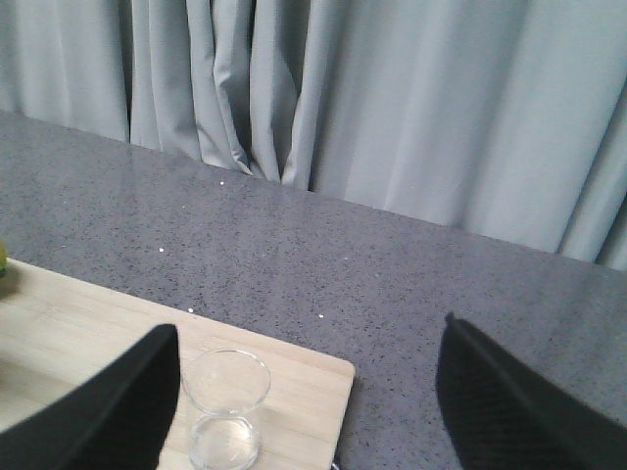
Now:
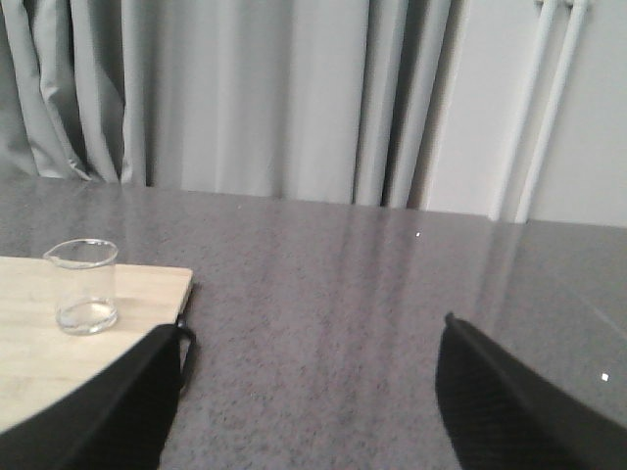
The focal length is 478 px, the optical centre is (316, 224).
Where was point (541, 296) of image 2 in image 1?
out of view
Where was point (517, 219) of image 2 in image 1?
out of view
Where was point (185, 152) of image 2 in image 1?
[357, 156]
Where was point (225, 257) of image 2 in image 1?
[393, 331]
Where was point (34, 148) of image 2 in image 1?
[201, 132]
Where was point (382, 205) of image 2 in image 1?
[599, 262]
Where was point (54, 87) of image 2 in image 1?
[227, 72]
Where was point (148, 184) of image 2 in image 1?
[309, 188]
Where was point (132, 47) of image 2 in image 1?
[319, 31]
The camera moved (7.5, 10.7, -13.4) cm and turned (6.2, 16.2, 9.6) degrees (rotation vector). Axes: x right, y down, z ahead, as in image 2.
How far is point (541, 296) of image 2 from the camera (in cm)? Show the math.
In image 1: out of view, so can't triangulate
Estimated depth ≈ 57.2 cm
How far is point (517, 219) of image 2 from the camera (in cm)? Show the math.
In image 1: out of view, so can't triangulate
Estimated depth ≈ 84.0 cm
